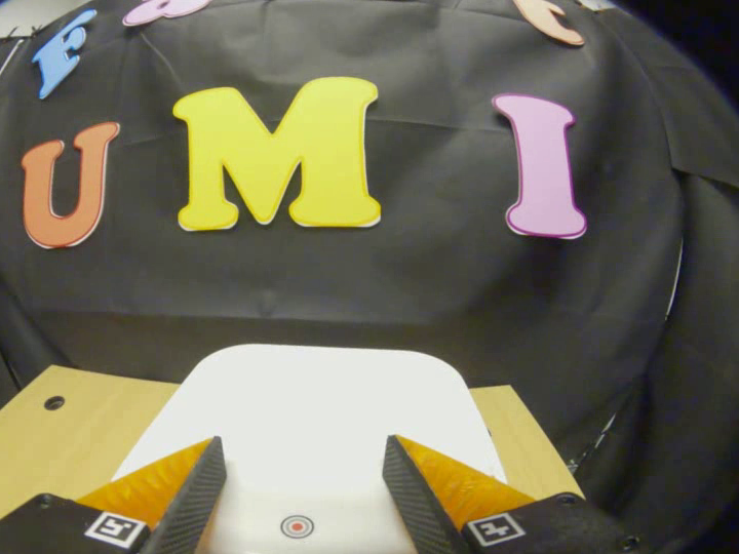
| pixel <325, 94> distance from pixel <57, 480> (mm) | 871 |
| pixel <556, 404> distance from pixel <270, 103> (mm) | 943 |
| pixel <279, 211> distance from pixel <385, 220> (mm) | 175 |
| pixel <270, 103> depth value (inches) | 18.4 |
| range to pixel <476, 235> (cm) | 53.5 |
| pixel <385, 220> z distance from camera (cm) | 53.6 |
